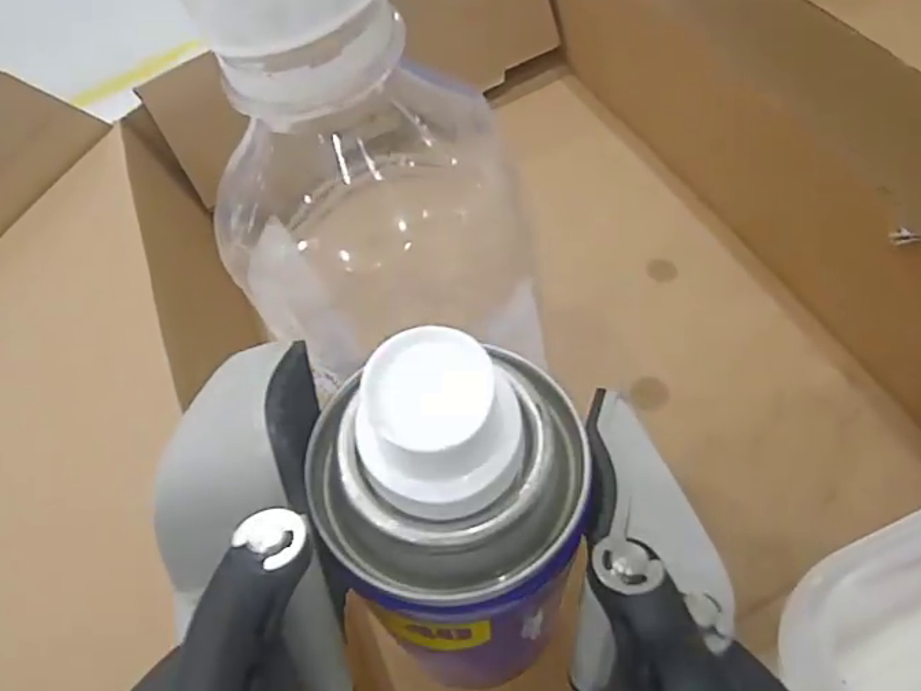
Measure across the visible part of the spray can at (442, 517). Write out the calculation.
Physical span ≈ 4.4 cm
Edges: (363, 597), (565, 395)
Span in pixels = √((565 - 363)² + (597 - 395)²) = 286 px
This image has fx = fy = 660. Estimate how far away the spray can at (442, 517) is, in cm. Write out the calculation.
Depth = focal length × physical span / span in pixels = 660 × 4.4 / 286 = 10.2 cm
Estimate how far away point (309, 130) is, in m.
0.11
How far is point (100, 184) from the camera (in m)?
0.28
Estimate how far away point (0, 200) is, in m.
0.31
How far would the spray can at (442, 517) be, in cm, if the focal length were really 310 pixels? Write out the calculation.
Depth = focal length × physical span / span in pixels = 310 × 4.4 / 286 = 4.8 cm
